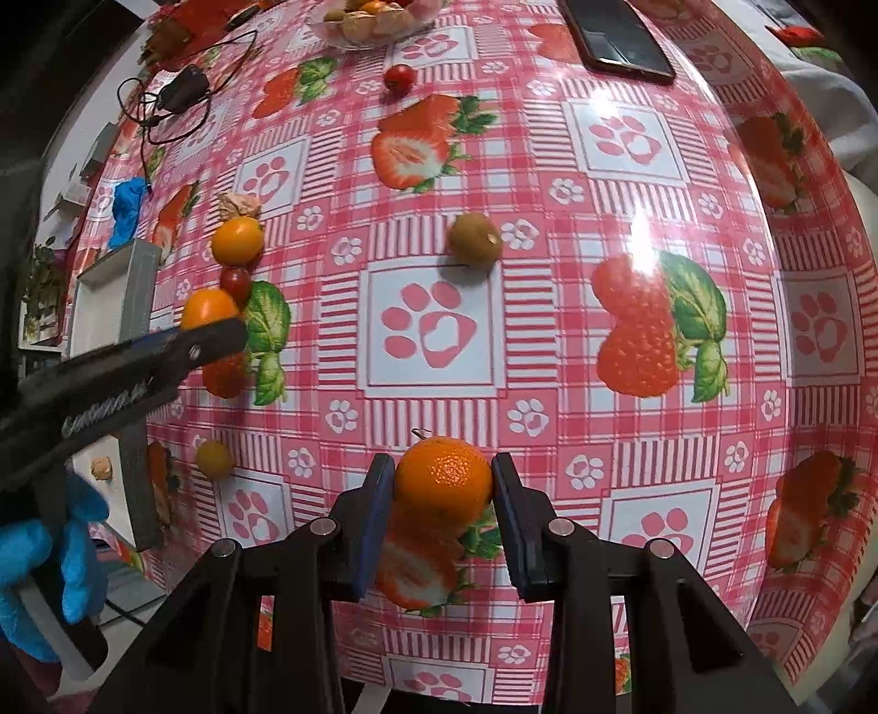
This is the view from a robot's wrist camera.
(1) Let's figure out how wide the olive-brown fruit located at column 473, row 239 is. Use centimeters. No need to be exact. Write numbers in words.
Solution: Three centimetres
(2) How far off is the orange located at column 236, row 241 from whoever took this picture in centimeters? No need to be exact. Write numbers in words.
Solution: Seventeen centimetres
